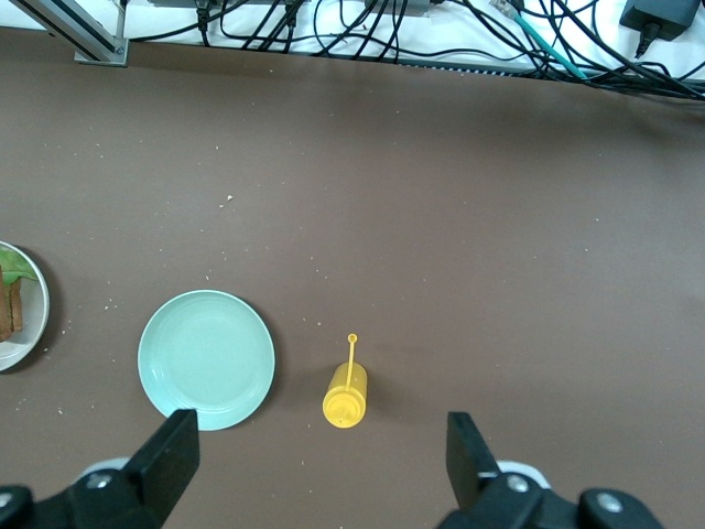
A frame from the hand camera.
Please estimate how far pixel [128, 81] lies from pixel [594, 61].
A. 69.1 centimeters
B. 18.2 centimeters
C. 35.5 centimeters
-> A.
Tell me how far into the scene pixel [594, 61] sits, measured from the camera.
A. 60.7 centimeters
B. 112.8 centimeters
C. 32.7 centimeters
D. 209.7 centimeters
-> A.
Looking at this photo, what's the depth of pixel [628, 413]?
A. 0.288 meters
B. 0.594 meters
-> B.
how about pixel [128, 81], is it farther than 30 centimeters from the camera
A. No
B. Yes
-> B.
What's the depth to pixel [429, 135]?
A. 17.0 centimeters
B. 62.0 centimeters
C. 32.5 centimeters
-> B.
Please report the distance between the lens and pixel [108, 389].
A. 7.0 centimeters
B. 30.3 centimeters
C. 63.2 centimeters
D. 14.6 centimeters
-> C.
